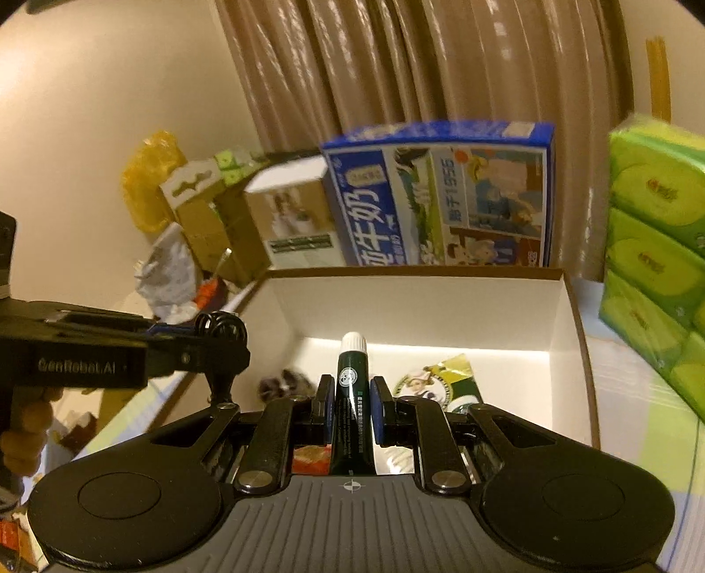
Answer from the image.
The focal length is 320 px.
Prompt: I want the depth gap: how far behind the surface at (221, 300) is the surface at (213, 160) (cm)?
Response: 27

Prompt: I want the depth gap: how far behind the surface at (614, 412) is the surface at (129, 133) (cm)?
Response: 96

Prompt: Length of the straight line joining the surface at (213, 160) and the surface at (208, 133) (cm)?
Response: 35

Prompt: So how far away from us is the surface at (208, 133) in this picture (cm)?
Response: 154

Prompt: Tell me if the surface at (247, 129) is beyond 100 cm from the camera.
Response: Yep

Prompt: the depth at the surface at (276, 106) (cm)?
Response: 154

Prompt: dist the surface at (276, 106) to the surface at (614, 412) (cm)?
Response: 190

